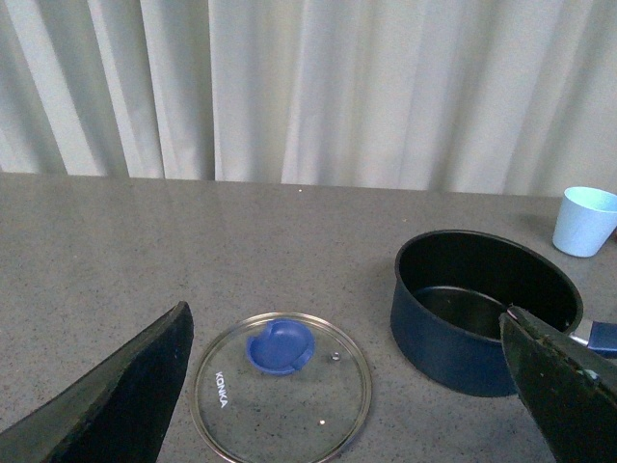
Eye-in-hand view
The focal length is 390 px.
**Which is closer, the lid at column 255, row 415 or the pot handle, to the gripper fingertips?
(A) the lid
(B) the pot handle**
(A)

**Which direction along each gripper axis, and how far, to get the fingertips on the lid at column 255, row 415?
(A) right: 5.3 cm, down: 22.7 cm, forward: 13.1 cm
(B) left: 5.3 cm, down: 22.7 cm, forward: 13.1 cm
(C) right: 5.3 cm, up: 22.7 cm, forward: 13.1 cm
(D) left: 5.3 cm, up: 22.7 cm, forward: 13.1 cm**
(B)

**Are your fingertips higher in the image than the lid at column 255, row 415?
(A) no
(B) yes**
(B)

